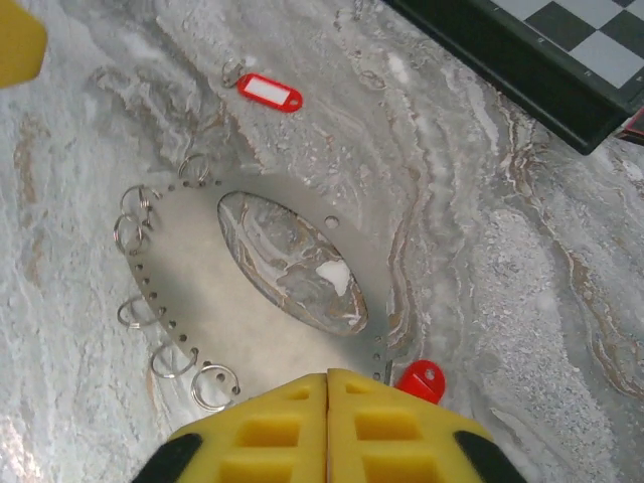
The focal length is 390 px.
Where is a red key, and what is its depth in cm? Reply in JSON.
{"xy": [421, 381], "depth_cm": 20.4}
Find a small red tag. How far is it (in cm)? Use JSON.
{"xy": [258, 88], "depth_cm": 28.0}
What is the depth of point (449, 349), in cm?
21.6
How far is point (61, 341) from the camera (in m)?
0.200
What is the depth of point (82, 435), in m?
0.184
